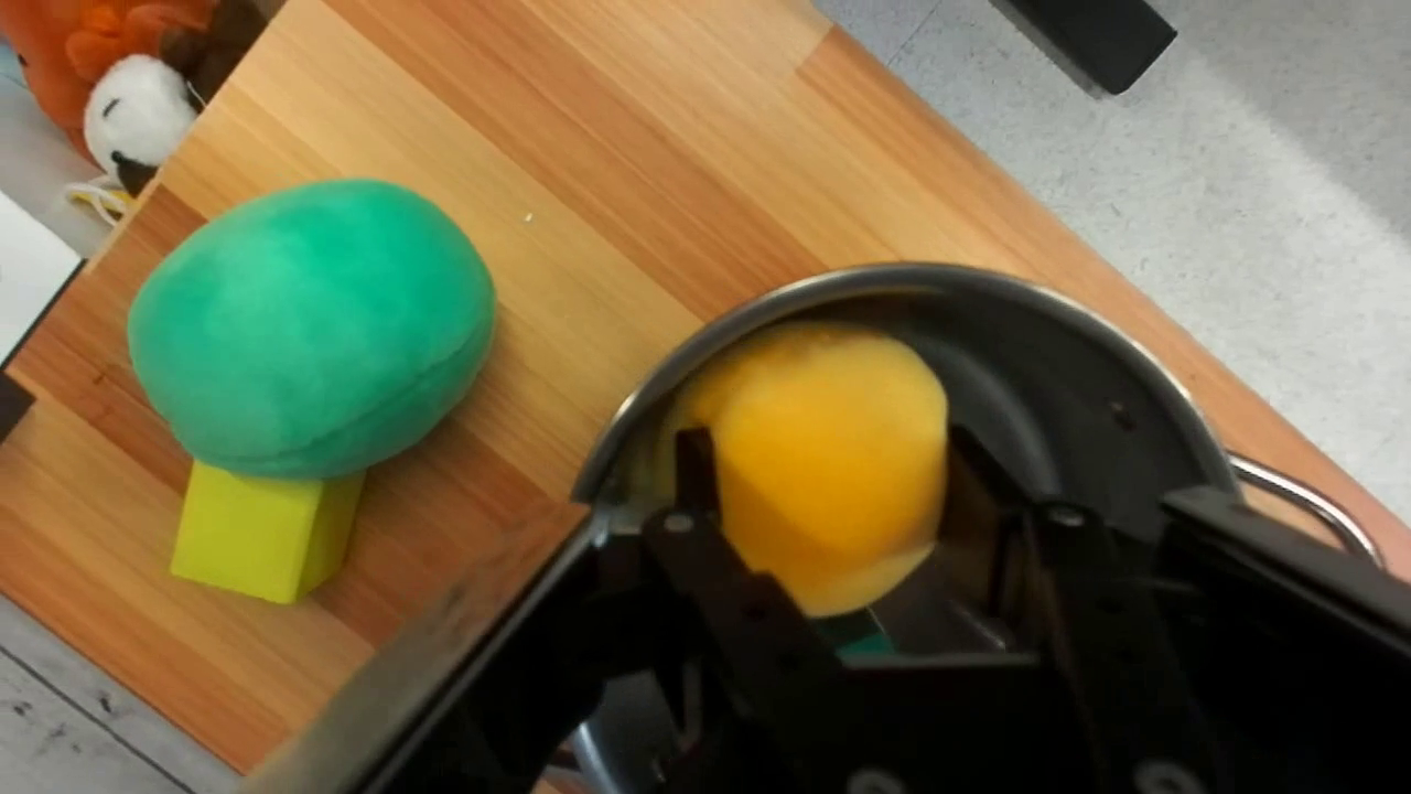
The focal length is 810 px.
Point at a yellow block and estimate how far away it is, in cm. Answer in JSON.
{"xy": [248, 535], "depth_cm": 18.1}
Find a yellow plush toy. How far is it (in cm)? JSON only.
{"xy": [843, 486], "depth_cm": 15.5}
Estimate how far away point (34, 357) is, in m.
0.206
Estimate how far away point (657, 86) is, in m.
0.202
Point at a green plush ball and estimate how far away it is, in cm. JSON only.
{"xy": [320, 332], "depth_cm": 14.9}
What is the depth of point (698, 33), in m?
0.201
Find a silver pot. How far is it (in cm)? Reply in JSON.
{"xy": [1058, 364], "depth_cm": 18.6}
